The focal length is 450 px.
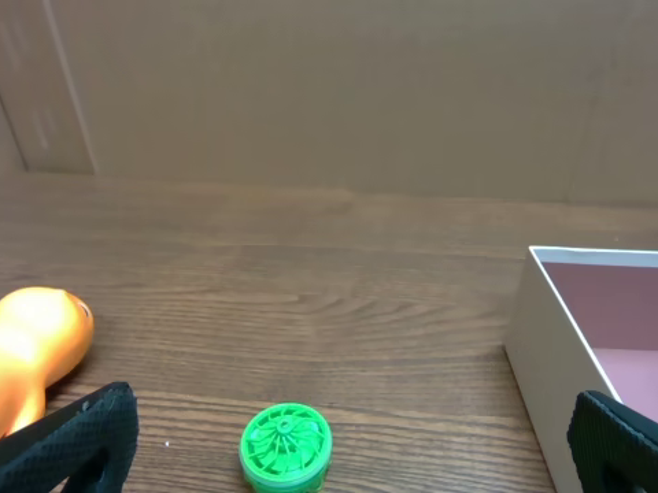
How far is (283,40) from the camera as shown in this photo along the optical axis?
0.524 m

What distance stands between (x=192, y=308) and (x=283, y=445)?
0.596ft

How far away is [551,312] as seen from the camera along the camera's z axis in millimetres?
258

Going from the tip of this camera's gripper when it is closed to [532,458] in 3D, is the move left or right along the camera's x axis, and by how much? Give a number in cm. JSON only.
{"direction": "right", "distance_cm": 11.8}

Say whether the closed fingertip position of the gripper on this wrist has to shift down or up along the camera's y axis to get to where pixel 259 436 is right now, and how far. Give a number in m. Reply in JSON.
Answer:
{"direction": "down", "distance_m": 0.071}

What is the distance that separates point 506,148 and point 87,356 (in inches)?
19.80

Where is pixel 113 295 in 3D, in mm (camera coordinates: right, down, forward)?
(-192, 43, 409)

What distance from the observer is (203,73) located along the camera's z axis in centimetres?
55.7

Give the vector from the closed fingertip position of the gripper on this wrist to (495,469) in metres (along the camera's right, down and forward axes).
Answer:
(0.093, 0.097, 0.160)

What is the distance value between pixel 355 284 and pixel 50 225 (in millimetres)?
368

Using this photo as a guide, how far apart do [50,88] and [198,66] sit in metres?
0.205

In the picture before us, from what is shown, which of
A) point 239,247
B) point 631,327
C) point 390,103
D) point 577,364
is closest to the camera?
point 577,364

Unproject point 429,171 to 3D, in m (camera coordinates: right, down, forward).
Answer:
(0.134, -0.099, 0.583)

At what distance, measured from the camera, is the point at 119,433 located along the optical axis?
3.60 inches

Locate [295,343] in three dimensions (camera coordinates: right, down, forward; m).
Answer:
(-0.026, 0.075, 0.350)

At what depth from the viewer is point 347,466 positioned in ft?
0.847

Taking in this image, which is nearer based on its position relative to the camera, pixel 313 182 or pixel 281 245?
pixel 281 245

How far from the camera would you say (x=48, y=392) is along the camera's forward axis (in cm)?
31.2

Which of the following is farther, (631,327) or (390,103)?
(390,103)

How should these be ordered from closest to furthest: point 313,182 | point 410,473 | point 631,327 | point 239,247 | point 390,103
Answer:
point 410,473 → point 631,327 → point 239,247 → point 390,103 → point 313,182

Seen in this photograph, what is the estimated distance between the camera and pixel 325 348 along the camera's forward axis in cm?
34.5

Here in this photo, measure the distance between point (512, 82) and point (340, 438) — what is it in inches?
17.55

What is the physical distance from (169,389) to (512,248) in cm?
36.2

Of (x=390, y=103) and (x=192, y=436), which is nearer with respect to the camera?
(x=192, y=436)

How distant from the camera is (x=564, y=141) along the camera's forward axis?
539 mm

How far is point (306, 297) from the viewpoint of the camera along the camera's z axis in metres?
0.401

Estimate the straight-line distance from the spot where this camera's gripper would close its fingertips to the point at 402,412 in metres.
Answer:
0.214
